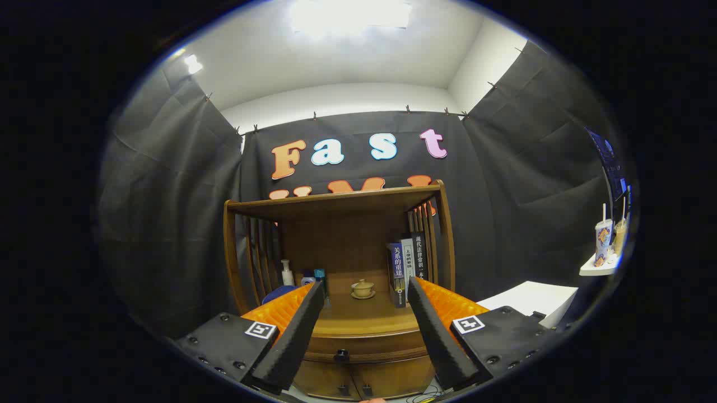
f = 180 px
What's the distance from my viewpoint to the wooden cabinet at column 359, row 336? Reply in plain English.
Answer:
The wooden cabinet at column 359, row 336 is at a depth of 0.361 meters.
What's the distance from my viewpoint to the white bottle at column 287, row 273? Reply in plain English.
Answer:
The white bottle at column 287, row 273 is at a depth of 0.672 meters.
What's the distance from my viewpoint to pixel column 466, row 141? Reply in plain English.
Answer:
Pixel column 466, row 141 is at a depth of 1.241 meters.
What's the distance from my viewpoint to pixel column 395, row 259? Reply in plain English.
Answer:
Pixel column 395, row 259 is at a depth of 0.538 meters.
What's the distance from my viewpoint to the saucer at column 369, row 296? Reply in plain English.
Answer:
The saucer at column 369, row 296 is at a depth of 0.659 meters.
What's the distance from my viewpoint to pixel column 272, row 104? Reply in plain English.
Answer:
Pixel column 272, row 104 is at a depth of 1.535 meters.
